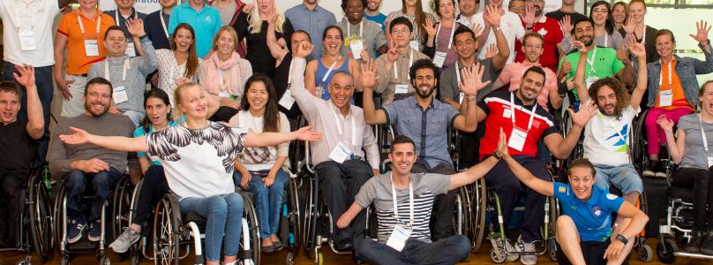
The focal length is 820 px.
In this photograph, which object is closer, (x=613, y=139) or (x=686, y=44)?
(x=613, y=139)

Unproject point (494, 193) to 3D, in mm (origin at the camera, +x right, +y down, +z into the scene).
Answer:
(826, 361, 4898)

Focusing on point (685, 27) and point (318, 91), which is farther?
point (685, 27)

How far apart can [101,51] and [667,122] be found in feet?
12.8

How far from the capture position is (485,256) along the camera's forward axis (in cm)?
506

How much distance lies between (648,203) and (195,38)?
11.1 feet

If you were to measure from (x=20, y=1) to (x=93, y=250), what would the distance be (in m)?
2.36

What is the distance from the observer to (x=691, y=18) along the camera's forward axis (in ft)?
29.0

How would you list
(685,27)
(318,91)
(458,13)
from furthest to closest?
(685,27), (458,13), (318,91)

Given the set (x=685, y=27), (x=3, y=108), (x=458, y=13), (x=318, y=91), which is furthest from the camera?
(x=685, y=27)

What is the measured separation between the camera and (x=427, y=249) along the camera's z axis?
4307mm

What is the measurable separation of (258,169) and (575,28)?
9.08ft

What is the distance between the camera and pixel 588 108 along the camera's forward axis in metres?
4.95

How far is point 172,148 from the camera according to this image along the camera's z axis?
3.98 meters

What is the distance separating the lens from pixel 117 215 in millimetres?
4565

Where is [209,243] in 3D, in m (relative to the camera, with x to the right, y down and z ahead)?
(-0.70, 0.52, 3.89)

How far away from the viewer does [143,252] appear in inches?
185

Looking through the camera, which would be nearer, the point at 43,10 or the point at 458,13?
the point at 43,10

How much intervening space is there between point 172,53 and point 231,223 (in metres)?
2.17

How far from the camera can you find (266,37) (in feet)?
20.0

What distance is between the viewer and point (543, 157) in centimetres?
560

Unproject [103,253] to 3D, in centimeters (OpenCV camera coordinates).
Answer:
(-143, 69, 465)

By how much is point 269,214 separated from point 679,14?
6.03 metres
